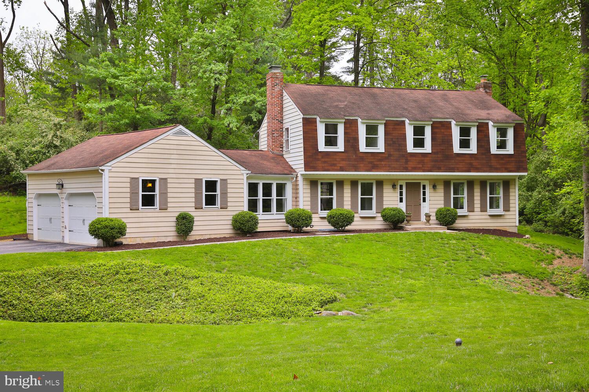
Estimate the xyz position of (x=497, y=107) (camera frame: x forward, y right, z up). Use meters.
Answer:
(29.56, 11.90, 5.21)

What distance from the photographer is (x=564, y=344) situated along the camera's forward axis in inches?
340

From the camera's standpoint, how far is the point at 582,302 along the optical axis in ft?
50.1

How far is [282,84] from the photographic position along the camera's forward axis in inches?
1089

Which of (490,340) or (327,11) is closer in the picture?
(490,340)

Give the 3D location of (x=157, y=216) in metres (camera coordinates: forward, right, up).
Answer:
(20.92, -5.67, -0.84)

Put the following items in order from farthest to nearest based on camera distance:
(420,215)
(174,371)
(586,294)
(420,215) > (586,294) > (174,371)

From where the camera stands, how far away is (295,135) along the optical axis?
85.3ft

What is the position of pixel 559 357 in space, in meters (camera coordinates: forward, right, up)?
(7.59, 3.99, -2.43)

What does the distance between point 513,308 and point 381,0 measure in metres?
28.9

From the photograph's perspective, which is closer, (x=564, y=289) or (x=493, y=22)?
(x=564, y=289)

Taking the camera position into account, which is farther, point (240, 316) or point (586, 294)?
point (586, 294)

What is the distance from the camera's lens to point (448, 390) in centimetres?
631

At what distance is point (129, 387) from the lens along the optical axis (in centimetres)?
669

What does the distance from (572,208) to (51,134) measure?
30.0 meters

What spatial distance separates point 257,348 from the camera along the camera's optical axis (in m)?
9.54

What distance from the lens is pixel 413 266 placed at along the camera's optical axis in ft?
61.7

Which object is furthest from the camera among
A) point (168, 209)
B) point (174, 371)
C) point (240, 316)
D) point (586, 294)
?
point (168, 209)

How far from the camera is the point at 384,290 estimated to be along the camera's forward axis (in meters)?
15.6

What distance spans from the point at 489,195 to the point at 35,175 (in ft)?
76.5

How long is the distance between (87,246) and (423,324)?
1404 cm

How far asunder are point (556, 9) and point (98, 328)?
60.6ft

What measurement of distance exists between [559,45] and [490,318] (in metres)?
12.8
